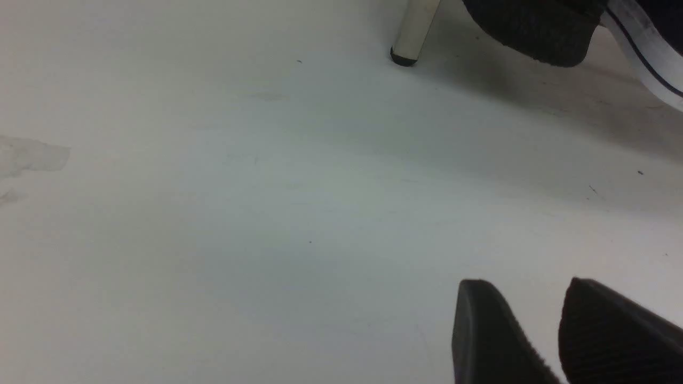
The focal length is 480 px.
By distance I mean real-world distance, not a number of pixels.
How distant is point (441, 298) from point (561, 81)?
0.308 m

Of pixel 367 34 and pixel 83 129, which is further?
pixel 367 34

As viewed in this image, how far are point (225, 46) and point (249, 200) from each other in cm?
14.9

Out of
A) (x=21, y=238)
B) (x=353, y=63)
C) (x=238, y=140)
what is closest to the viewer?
(x=21, y=238)

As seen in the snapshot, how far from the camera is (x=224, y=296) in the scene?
0.751 ft

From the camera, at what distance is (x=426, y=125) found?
1.183 ft

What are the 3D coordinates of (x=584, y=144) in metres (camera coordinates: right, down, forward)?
(0.199, -0.045, 0.402)

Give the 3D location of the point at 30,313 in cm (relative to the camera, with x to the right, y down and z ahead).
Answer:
(-13.0, 4.8, 20.1)

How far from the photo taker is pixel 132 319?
21.0 centimetres

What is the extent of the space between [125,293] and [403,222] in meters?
0.156

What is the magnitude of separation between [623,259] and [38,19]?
16.59 inches

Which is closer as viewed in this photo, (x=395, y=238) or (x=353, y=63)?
(x=395, y=238)

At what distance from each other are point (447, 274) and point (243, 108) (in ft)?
0.554

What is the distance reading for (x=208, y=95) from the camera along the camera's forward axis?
0.318m

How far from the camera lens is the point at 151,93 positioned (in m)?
0.306

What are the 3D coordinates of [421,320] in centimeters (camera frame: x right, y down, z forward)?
(4.0, 6.3, 24.9)

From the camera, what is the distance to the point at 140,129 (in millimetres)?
283

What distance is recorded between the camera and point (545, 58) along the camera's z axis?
1.054ft

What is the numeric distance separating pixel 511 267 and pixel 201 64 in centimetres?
24.6

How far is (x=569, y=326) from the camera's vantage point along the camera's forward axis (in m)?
0.112

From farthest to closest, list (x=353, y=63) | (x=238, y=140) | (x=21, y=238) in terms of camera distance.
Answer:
(x=353, y=63) → (x=238, y=140) → (x=21, y=238)

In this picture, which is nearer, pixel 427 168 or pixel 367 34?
pixel 427 168

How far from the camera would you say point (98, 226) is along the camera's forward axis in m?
0.235
